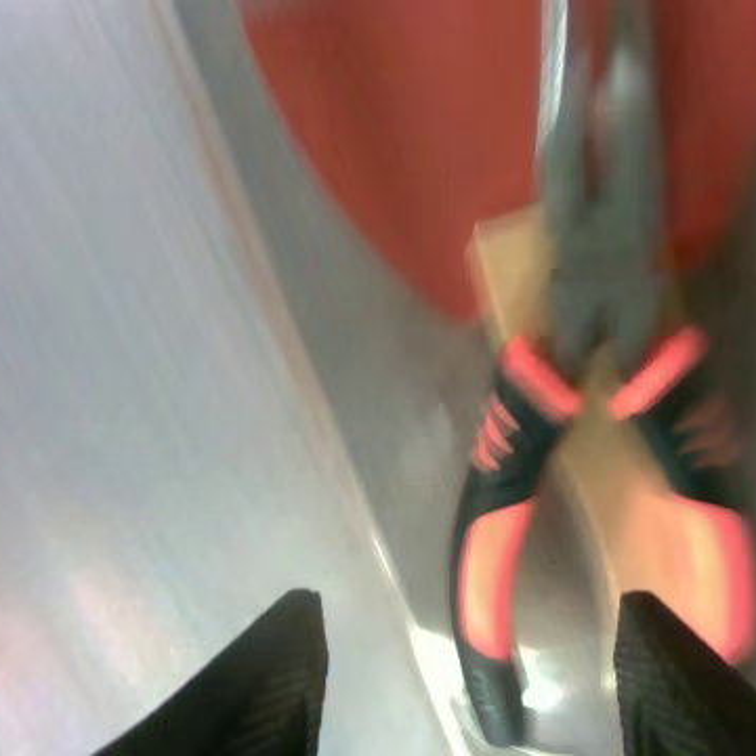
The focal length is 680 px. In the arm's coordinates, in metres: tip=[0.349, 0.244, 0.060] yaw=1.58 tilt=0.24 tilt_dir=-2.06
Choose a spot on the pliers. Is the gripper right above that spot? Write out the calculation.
Pliers: pixel (601, 213)
Spot straight below the gripper: (510, 492)
Offset right in the image: about 0.013 m
Offset up in the image: about 0.053 m
Image right, in the arm's axes = (cos(yaw), sin(yaw)) = (cos(1.58), sin(1.58)) = (-0.009, 1.000)
Image up, in the arm's axes = (-sin(yaw), cos(yaw)) = (-1.000, -0.009)
Move = offset right * image right + offset up * image up = 0.013 * (-0.009, 1.000) + 0.053 * (-1.000, -0.009) = (-0.053, 0.013) m
New position = tip + move = (0.349, 0.244) + (-0.053, 0.013) = (0.296, 0.257) m
Length of the move = sqrt((-0.053)^2 + 0.013^2) = 0.055 m
Lined up (within 0.02 m)? 0.055 >= 0.02, so no
